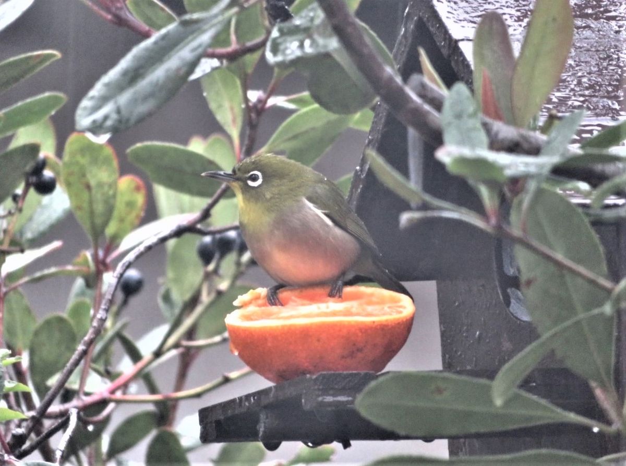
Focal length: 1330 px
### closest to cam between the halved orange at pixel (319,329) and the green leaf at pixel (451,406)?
the green leaf

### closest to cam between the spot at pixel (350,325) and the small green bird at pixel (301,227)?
the spot at pixel (350,325)

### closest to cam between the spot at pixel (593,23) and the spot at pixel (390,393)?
the spot at pixel (390,393)

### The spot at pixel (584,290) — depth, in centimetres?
44.6 cm

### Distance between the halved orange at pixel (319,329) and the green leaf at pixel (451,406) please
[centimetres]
11.4 cm

